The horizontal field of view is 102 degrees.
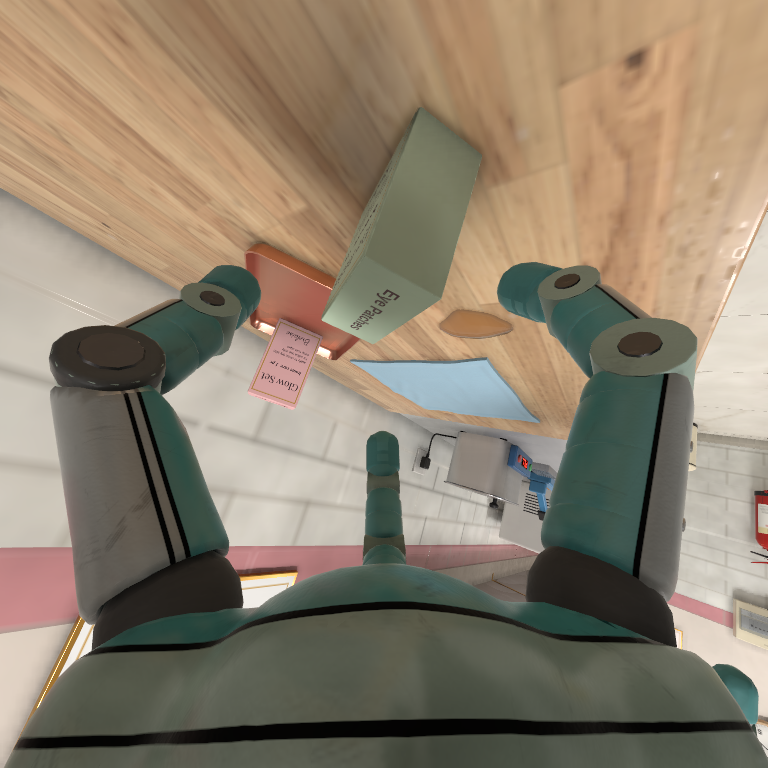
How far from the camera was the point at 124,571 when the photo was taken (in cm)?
4.3

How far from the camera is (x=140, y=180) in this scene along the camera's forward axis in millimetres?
267

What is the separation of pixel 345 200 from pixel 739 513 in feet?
12.000

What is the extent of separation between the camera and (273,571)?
67.0 centimetres

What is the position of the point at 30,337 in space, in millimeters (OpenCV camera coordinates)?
(-433, -57, 379)

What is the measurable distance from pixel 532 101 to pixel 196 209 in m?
0.280

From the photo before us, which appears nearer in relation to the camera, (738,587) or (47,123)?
(47,123)

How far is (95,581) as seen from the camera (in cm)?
4.3

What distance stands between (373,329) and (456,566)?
1.557m

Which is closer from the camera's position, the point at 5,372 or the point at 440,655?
the point at 440,655

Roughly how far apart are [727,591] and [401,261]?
3.631 m

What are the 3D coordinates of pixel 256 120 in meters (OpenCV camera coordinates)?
(-0.075, -0.156, 0.183)

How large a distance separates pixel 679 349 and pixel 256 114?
232 millimetres

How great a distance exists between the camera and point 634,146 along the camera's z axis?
0.461 ft

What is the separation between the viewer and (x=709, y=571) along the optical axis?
233.9 centimetres

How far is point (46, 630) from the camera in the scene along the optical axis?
0.409m

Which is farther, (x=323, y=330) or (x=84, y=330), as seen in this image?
(x=323, y=330)

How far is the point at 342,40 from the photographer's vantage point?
0.136 meters

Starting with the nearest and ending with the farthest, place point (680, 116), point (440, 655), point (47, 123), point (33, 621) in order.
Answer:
point (440, 655) → point (680, 116) → point (47, 123) → point (33, 621)

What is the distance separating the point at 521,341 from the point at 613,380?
28.8 centimetres

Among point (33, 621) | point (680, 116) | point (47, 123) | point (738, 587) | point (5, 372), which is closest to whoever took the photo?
point (680, 116)

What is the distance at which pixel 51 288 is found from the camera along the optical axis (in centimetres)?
39.0

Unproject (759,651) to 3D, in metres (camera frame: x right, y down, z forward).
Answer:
(2.531, 1.803, 2.087)
